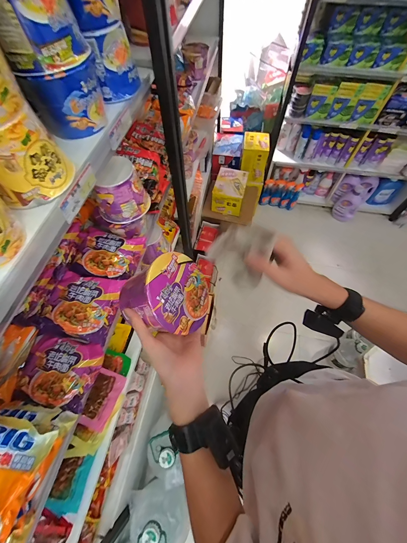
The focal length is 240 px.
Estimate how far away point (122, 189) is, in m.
0.525
